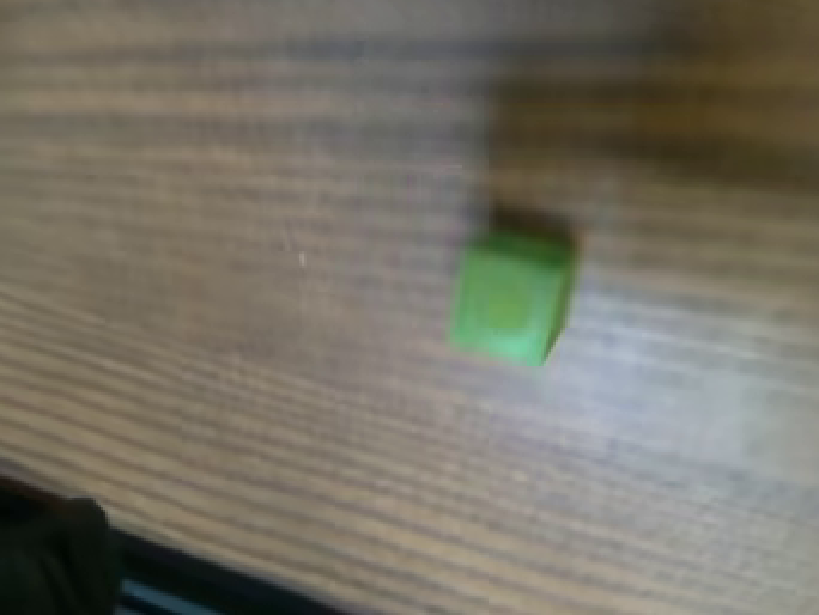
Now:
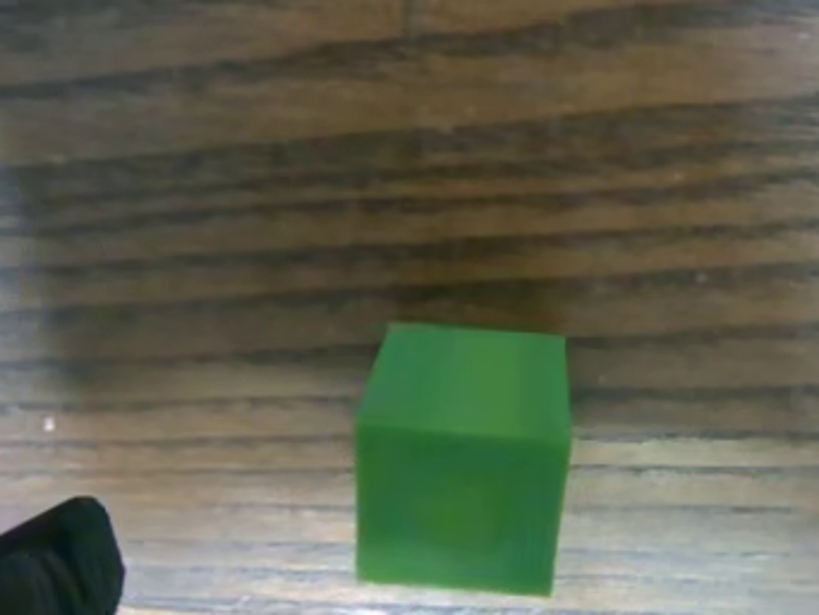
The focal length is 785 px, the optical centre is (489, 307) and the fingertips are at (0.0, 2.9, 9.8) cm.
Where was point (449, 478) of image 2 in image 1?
[501, 292]
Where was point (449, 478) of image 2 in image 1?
[501, 292]
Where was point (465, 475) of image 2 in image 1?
[509, 291]
